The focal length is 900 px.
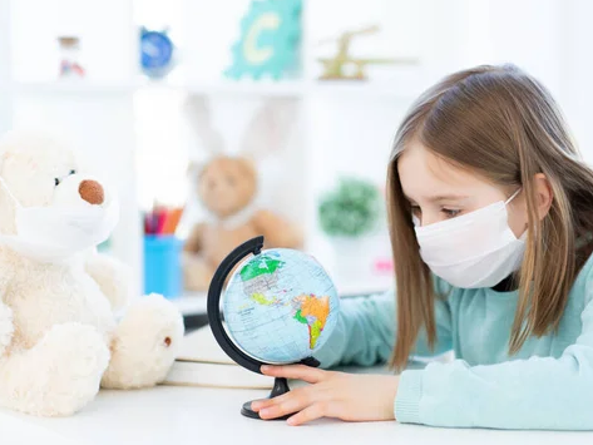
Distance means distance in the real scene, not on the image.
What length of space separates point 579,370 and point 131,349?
54cm

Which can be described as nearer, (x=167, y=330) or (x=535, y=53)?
(x=167, y=330)

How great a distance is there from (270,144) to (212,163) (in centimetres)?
17

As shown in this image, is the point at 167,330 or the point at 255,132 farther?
the point at 255,132

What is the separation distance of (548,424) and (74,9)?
1.59 m

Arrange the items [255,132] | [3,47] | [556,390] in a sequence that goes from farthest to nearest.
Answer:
[255,132] → [3,47] → [556,390]

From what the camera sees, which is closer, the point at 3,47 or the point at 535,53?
the point at 3,47

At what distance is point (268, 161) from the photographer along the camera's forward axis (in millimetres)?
2408

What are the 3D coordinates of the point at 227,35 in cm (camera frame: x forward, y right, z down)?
(239, -18, -49)

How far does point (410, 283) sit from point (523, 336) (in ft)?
0.61

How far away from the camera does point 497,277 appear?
4.10 feet

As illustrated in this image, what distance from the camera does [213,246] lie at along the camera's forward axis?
232 centimetres

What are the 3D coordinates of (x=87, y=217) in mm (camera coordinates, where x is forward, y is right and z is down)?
(1042, -240, -6)

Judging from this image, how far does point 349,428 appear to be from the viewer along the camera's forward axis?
3.17 ft

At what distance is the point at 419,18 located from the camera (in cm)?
267

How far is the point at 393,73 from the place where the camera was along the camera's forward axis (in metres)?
2.59

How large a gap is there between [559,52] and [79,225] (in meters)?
1.76

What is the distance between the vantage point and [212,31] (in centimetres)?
239

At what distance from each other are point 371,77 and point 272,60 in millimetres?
344

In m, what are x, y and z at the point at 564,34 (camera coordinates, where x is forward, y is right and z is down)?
(2.43, 0.73, -0.51)

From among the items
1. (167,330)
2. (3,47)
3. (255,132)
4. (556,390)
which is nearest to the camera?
(556,390)

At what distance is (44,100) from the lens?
2.12 metres

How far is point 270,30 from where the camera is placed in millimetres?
2348
